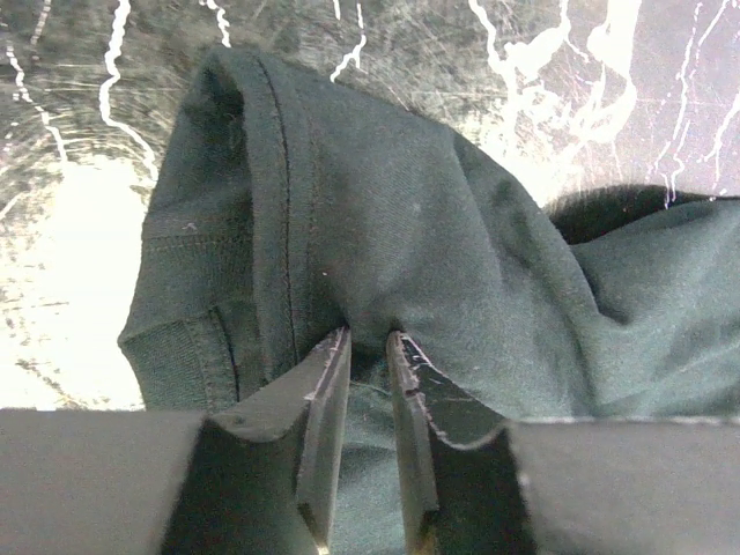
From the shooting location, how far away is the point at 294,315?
0.442 ft

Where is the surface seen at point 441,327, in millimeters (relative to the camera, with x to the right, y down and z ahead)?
(22, 15, 144)

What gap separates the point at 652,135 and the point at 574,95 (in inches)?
1.55

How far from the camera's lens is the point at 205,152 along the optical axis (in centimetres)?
11.7

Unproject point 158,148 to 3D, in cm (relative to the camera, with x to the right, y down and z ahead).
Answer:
(-5.4, -3.4, 11.3)

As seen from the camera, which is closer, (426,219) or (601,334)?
(426,219)

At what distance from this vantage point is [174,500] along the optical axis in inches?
1.13

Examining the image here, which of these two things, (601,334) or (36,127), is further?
(601,334)

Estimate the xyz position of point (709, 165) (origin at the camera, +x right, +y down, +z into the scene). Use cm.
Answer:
(13.1, -4.5, 17.2)

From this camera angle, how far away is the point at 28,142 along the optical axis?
0.104m

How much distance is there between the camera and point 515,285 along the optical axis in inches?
6.02

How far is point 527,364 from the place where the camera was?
0.161 metres

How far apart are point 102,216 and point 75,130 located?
21 mm

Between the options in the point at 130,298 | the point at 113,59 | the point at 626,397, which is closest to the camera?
the point at 113,59

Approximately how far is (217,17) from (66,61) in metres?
0.035

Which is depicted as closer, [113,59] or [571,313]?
[113,59]

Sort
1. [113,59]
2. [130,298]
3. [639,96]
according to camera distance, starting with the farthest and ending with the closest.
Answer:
1. [639,96]
2. [130,298]
3. [113,59]

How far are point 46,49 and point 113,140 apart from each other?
2.2 centimetres

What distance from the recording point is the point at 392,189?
130mm

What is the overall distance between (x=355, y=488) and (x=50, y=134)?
0.146 meters

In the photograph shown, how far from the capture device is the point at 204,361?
5.34 inches

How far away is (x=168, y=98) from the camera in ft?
0.360

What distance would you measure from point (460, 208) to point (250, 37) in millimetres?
74
